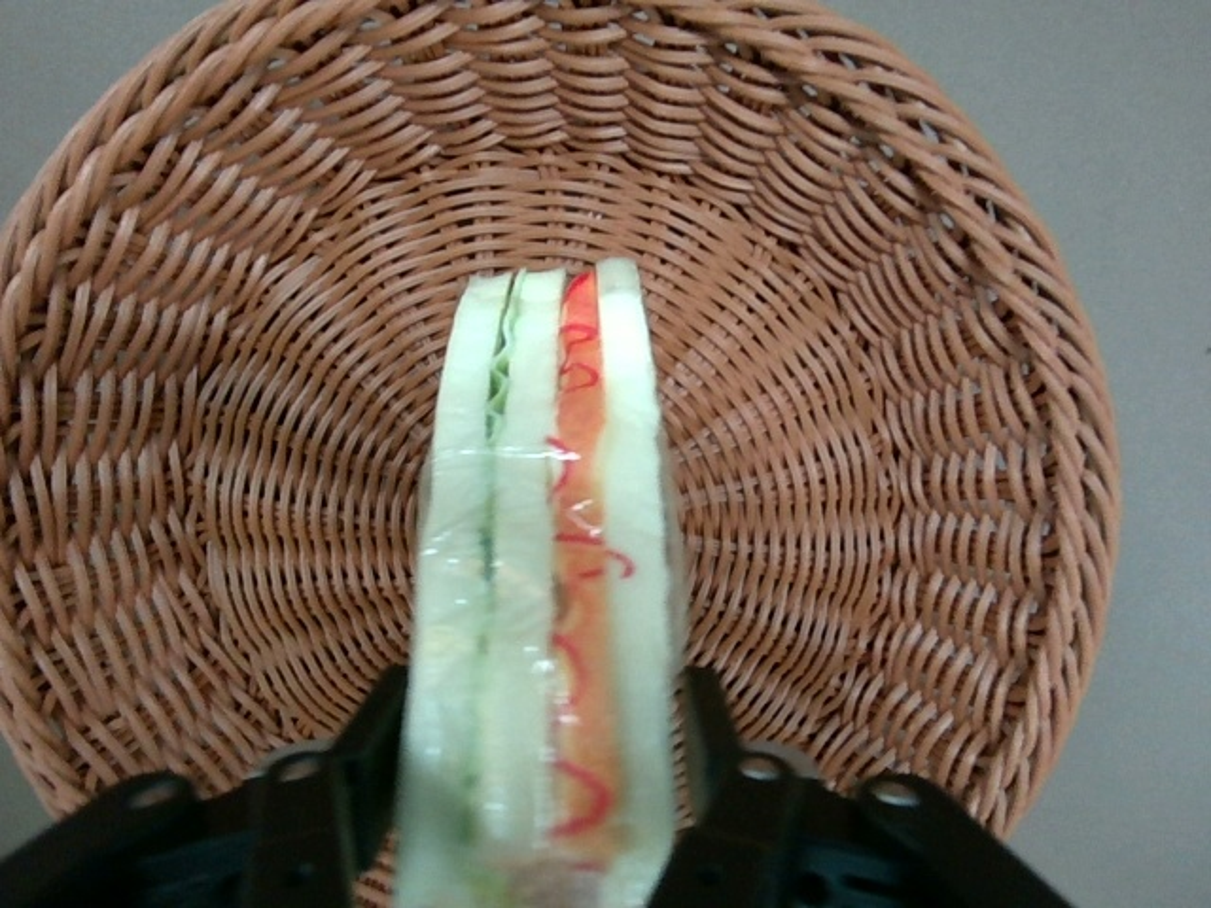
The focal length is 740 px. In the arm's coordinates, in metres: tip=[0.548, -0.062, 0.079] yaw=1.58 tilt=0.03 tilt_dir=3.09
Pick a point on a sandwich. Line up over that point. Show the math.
Sandwich: pixel (547, 606)
Spot straight below the gripper: (556, 698)
Gap right in the picture ≈ 0.000 m
Gap up in the picture ≈ 0.028 m
Picture right, in the arm's axes = (cos(yaw), sin(yaw)) = (cos(1.58), sin(1.58)) = (-0.009, 1.000)
Picture up, in the arm's axes = (-sin(yaw), cos(yaw)) = (-1.000, -0.009)
Move = gap right × picture right + gap up × picture up = 0.000 × (-0.009, 1.000) + 0.028 × (-1.000, -0.009) = (-0.028, 0.000) m
Goal = tip + move = (0.548, -0.062) + (-0.028, 0.000) = (0.520, -0.062) m
Distance to move = √((-0.028)² + 0.000²) = 0.028 m
Already lined up (within 0.02 m)? 0.028 ≥ 0.02, so no
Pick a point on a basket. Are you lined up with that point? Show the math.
Basket: pixel (911, 436)
Spot straight below the gripper: (556, 698)
Gap right in the picture ≈ 0.101 m
Gap up in the picture ≈ 0.052 m
Picture right, in the arm's axes = (cos(yaw), sin(yaw)) = (cos(1.58), sin(1.58)) = (-0.009, 1.000)
Picture up, in the arm's axes = (-sin(yaw), cos(yaw)) = (-1.000, -0.009)
Move = gap right × picture right + gap up × picture up = 0.101 × (-0.009, 1.000) + 0.052 × (-1.000, -0.009) = (-0.053, 0.101) m
Goal = tip + move = (0.548, -0.062) + (-0.053, 0.101) = (0.495, 0.039) m
Distance to move = √((-0.053)² + 0.101²) = 0.114 m
Lined up (within 0.02 m)? 0.114 ≥ 0.02, so no
